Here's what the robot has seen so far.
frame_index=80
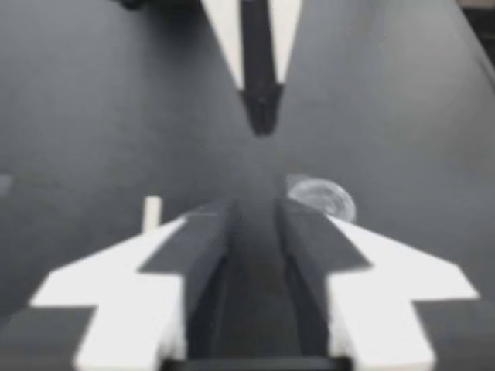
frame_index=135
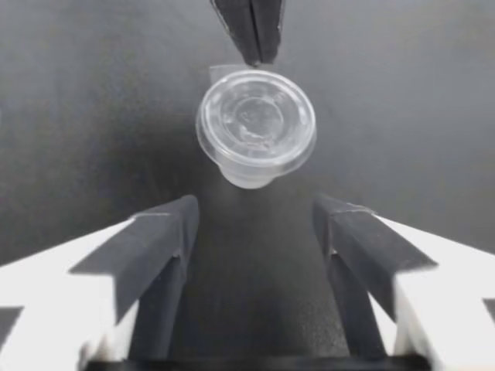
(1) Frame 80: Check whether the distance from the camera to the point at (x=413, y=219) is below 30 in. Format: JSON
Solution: {"estimate": true}
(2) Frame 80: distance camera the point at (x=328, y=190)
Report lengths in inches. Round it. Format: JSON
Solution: {"estimate_in": 13}
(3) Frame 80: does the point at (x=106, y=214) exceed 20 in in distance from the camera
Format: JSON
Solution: {"estimate": false}
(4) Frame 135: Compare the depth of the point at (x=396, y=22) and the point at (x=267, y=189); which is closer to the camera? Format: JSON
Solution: {"estimate": "point at (x=267, y=189)"}
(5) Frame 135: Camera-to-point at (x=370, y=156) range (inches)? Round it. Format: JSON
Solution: {"estimate_in": 9}
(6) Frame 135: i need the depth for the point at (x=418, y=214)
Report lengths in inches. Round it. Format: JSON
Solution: {"estimate_in": 8}
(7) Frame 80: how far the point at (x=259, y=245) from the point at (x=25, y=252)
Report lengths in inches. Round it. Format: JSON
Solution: {"estimate_in": 6}
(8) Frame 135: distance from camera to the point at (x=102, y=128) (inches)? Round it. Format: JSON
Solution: {"estimate_in": 8}
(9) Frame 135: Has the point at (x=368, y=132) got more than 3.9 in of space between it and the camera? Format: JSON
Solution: {"estimate": true}
